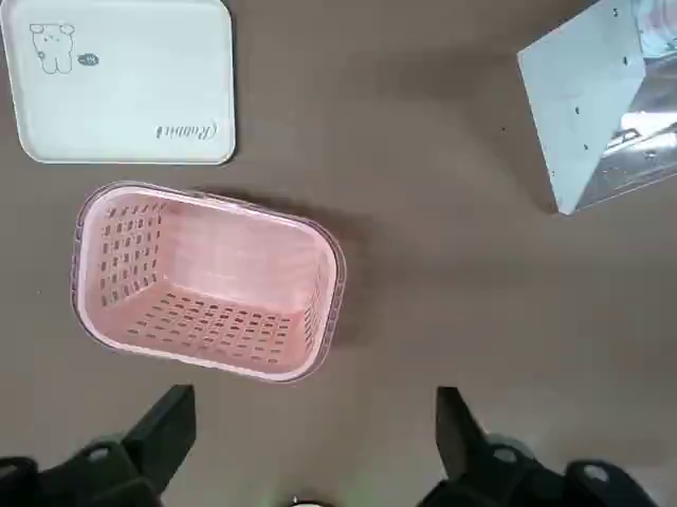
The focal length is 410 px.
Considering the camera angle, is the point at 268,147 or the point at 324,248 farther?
the point at 268,147

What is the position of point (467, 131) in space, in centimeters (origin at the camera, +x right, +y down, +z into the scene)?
(18.2, -18.4, 58.7)

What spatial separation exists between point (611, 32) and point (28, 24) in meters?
0.705

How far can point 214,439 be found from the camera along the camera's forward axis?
695 mm

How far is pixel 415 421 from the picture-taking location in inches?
27.07

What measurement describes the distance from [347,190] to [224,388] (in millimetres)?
378

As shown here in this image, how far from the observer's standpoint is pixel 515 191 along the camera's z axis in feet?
1.985

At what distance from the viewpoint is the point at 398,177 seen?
1.971 ft

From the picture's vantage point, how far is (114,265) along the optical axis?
19.84 inches

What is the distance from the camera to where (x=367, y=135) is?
0.588 m

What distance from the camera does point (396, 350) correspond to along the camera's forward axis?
0.659 m

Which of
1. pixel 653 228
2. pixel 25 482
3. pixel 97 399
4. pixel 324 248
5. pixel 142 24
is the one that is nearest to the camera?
pixel 25 482

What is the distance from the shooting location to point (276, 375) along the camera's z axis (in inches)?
18.79

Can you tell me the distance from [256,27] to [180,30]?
10.3 centimetres

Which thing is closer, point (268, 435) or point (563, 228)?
point (563, 228)

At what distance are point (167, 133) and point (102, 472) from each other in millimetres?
576

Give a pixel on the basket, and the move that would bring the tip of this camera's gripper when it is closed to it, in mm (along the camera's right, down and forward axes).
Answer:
[206, 318], offset (-180, 33, 423)

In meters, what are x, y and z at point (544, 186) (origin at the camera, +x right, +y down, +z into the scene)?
(0.301, -0.108, 0.603)
